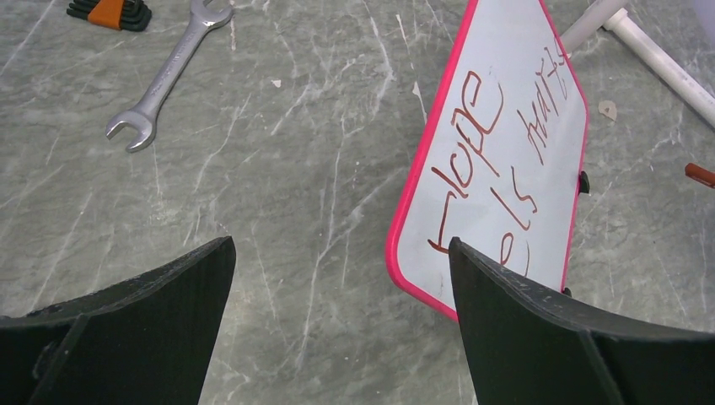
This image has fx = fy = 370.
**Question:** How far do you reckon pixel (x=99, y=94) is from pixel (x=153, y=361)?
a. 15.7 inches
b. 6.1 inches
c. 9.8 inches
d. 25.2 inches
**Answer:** a. 15.7 inches

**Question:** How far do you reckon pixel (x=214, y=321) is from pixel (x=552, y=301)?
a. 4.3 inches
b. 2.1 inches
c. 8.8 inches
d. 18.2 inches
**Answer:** a. 4.3 inches

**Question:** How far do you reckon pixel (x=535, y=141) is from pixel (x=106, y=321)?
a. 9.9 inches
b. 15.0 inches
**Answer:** b. 15.0 inches

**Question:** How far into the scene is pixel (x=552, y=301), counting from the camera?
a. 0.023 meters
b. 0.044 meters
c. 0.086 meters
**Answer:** c. 0.086 meters

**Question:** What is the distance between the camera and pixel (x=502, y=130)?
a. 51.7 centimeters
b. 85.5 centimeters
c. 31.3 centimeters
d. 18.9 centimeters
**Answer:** c. 31.3 centimeters

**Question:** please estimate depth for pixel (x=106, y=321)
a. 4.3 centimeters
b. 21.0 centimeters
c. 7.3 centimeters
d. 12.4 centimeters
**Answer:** c. 7.3 centimeters

